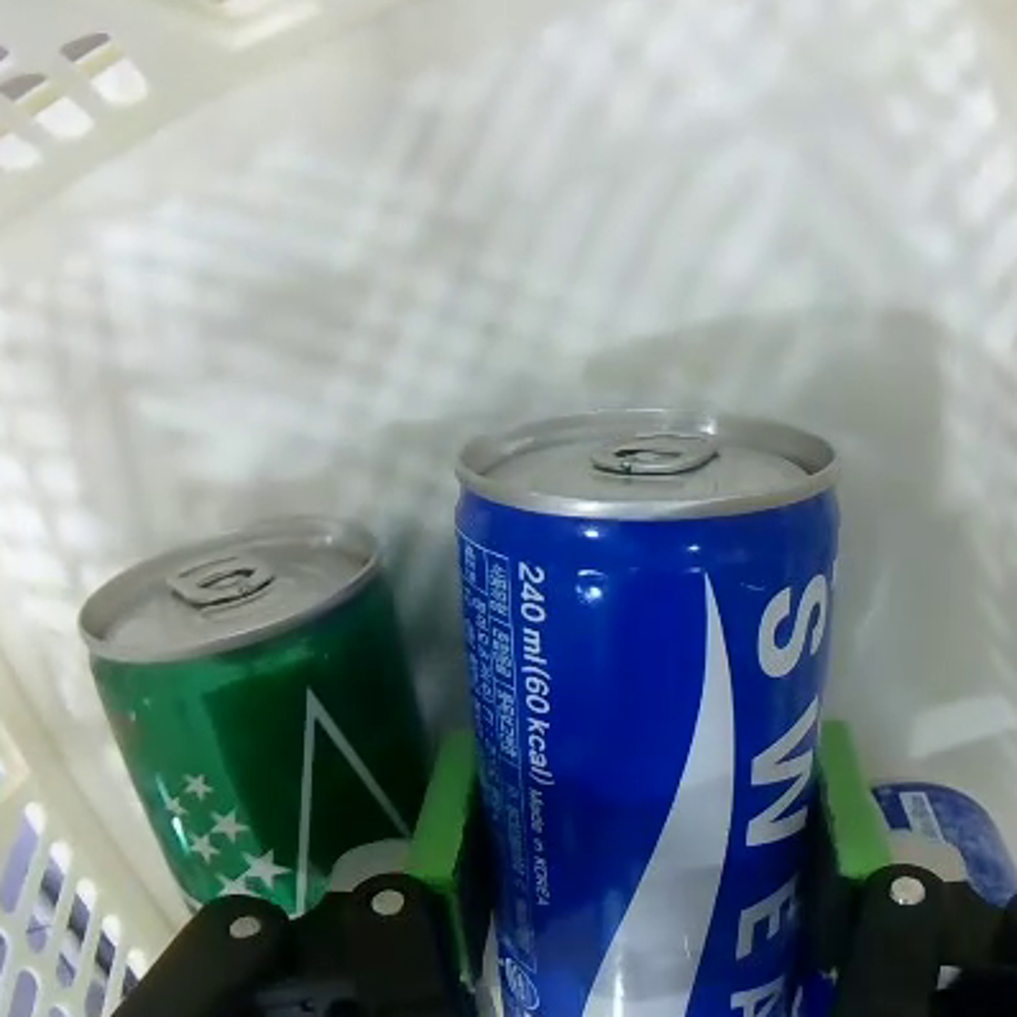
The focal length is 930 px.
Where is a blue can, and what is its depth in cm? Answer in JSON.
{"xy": [645, 548], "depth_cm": 10.2}
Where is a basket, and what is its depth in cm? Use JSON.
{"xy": [198, 210], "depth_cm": 14.5}
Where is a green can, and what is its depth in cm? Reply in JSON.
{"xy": [249, 655], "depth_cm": 12.6}
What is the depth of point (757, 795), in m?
0.113
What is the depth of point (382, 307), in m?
0.150
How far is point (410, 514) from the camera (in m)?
0.163
